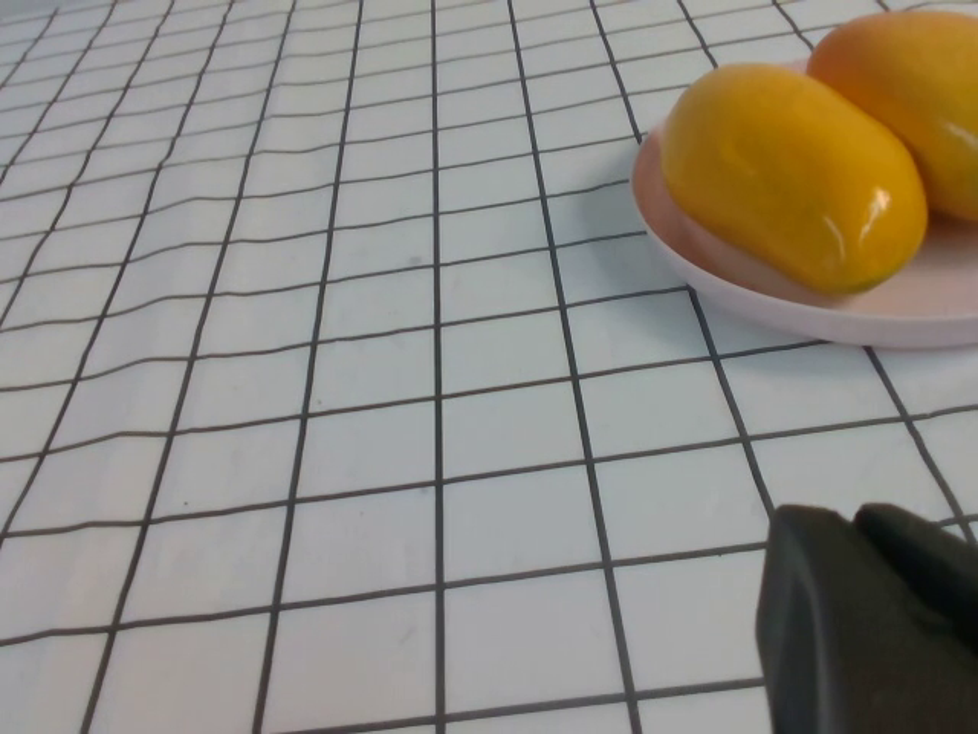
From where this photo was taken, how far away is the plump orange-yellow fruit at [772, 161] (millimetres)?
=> Measured from the camera, the plump orange-yellow fruit at [772, 161] is 301 mm away.
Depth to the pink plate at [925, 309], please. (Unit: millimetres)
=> The camera is separated from the pink plate at [925, 309] by 310 mm.
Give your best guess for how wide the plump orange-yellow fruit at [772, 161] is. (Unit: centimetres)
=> A gripper closing on the plump orange-yellow fruit at [772, 161] needs an opening of about 6.1 cm.
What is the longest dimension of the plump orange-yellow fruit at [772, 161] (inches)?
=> Lengthwise, the plump orange-yellow fruit at [772, 161] comes in at around 3.9 in.
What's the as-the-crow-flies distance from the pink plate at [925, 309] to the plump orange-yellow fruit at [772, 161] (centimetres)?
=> The distance from the pink plate at [925, 309] to the plump orange-yellow fruit at [772, 161] is 7.2 cm.
